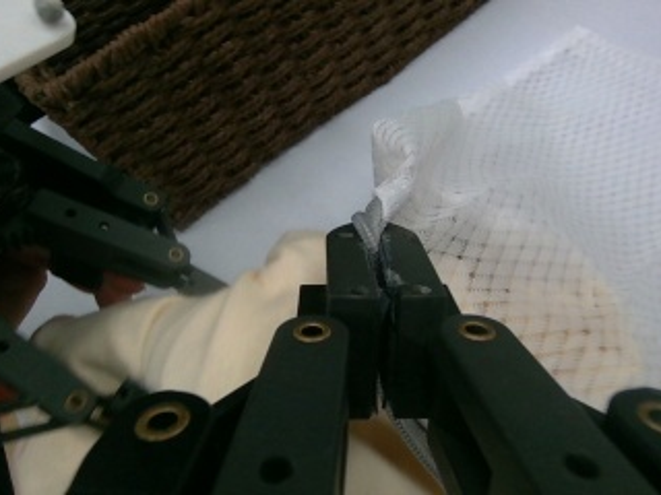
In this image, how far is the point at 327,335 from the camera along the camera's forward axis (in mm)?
73

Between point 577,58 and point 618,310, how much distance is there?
0.186m

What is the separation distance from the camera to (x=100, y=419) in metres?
0.100

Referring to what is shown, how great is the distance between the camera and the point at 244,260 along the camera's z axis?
28.6 centimetres

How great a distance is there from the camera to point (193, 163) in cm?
28.4

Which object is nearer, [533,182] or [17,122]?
[17,122]

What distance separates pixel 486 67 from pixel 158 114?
22.4 centimetres

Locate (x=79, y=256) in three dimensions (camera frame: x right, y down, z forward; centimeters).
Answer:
(-8.2, 0.3, 14.9)

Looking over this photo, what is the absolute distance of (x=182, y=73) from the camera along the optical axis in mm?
245

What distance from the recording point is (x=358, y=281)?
0.086 meters

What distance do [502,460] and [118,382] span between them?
11.7 cm

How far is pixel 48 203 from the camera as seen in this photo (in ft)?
0.454

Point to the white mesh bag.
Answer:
[618, 207]

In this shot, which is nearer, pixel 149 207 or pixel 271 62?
pixel 149 207

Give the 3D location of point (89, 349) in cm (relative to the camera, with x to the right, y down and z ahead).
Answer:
(-7.4, 3.1, 13.9)

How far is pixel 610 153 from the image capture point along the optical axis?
252 millimetres

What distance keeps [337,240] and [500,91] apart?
24.2 cm

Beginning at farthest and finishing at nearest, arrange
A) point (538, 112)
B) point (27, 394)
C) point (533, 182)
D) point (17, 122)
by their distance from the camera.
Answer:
point (538, 112), point (533, 182), point (17, 122), point (27, 394)
